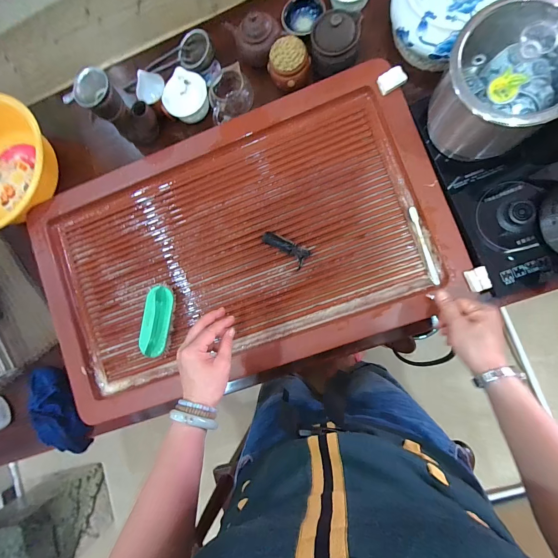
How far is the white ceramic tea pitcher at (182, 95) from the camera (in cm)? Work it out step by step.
Opposite edges: (185, 69), (185, 123)
Real size ~ 11.0 cm
Size in the image = 123 - 69 = 54 px
Focal length ~ 300 px
Distance from the camera = focal length * real size / size in the image = 300 * 11.0 / 54 = 61.1 cm
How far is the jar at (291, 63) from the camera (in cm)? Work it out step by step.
Opposite edges: (289, 34), (289, 92)
Real size ~ 11.1 cm
Size in the image = 92 - 34 = 58 px
Distance from the camera = focal length * real size / size in the image = 300 * 11.1 / 58 = 57.4 cm
